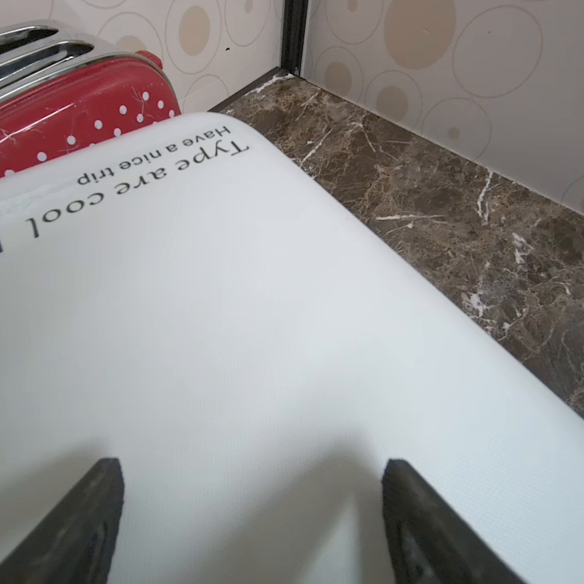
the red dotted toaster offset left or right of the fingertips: 155 millimetres to the left
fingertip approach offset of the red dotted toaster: 210 millimetres
